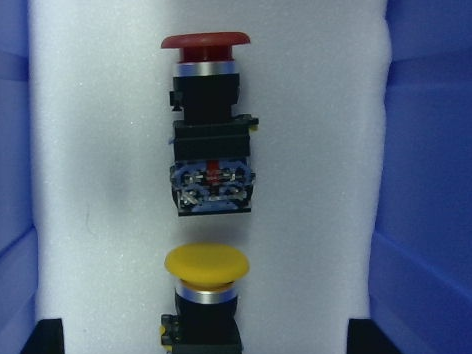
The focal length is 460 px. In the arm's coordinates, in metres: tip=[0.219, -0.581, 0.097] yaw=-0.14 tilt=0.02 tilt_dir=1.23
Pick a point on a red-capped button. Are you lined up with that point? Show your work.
Red-capped button: at (198, 47)
Going straight down, the gripper lands at: (202, 284)
Offset right in the image: about 0.000 m
Offset up in the image: about 0.102 m
Image right, in the arm's axes = (cos(yaw), sin(yaw)) = (cos(-0.14), sin(-0.14)) = (0.990, -0.140)
Image up, in the arm's axes = (-sin(yaw), cos(yaw)) = (0.140, 0.990)
Move = offset right * image right + offset up * image up = 0.000 * (0.990, -0.140) + 0.102 * (0.140, 0.990) = (0.014, 0.101) m
Target = tip + move = (0.219, -0.581) + (0.014, 0.101) = (0.233, -0.480) m
Distance to move = sqrt(0.014^2 + 0.101^2) = 0.102 m
Lined up (within 0.02 m)? 0.102 >= 0.02, so no
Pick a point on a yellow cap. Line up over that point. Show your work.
Yellow cap: at (207, 265)
Going straight down, the gripper lands at: (202, 284)
Offset right in the image: about 0.002 m
Offset up in the image: about 0.007 m
Image right, in the arm's axes = (cos(yaw), sin(yaw)) = (cos(-0.14), sin(-0.14)) = (0.990, -0.140)
Image up, in the arm's axes = (-sin(yaw), cos(yaw)) = (0.140, 0.990)
Move = offset right * image right + offset up * image up = 0.002 * (0.990, -0.140) + 0.007 * (0.140, 0.990) = (0.003, 0.007) m
Target = tip + move = (0.219, -0.581) + (0.003, 0.007) = (0.222, -0.574) m
Distance to move = sqrt(0.003^2 + 0.007^2) = 0.008 m
Lined up already (within 0.02 m)? 0.008 < 0.02, so yes
